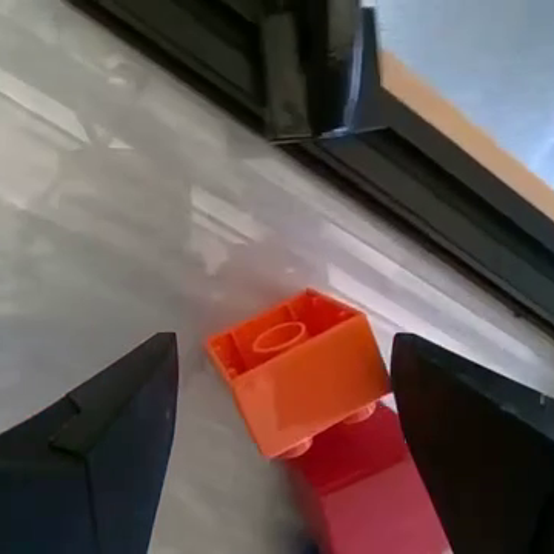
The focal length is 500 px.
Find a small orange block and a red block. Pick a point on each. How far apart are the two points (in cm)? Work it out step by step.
Small orange block: pixel (299, 360), depth ≈ 10.1 cm
Red block: pixel (367, 508), depth ≈ 11.0 cm
Offset across the image ≈ 3.8 cm
Depth offset = 11.0 - 10.1 = 0.9 cm
Straight-line distance = √(offset across the image² + depth offset²) = √(3.8² + 0.9²) = 3.9 cm
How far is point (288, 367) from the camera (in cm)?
10.1
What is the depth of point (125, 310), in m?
0.12
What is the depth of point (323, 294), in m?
0.13
